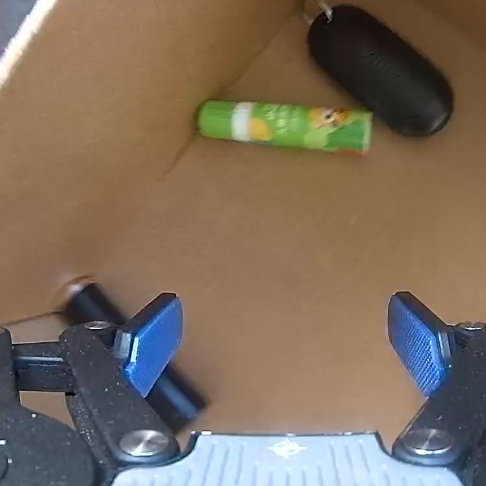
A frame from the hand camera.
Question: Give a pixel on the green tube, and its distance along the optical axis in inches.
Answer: x=285, y=126, 6.8 inches

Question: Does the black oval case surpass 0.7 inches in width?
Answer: Yes

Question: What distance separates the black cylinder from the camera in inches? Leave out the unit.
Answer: 7.2

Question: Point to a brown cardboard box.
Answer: x=174, y=15

